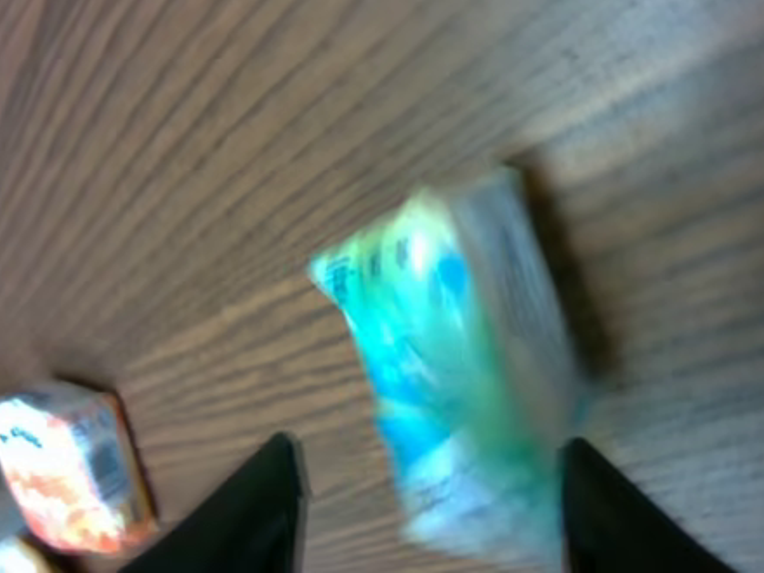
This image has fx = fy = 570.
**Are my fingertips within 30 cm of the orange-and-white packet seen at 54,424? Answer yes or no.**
Yes

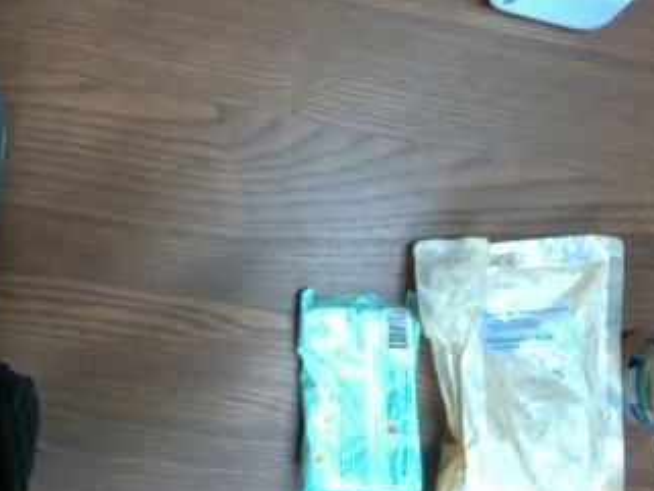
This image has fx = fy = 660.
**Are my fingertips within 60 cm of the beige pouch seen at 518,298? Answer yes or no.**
Yes

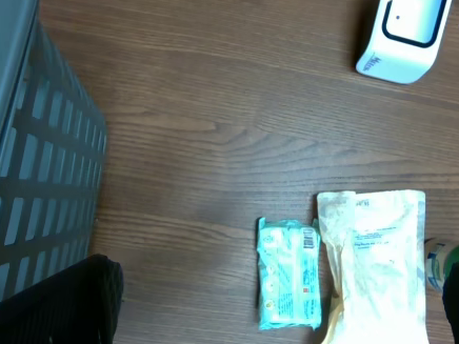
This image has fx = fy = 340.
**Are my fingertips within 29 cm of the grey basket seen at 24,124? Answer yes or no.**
Yes

